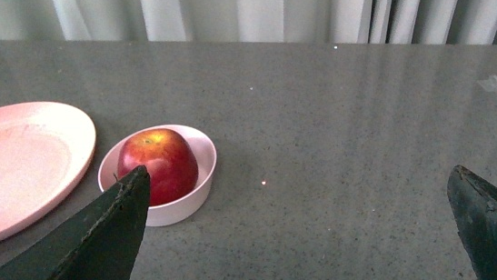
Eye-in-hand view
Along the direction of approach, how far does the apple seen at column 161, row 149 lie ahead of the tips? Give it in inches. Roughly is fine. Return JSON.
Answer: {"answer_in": 8}
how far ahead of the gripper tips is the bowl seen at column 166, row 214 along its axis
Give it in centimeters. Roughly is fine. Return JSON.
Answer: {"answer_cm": 16}
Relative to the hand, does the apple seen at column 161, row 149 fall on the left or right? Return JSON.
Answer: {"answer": "left"}
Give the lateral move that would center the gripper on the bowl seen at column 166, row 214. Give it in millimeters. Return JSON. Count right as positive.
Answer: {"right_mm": -104}
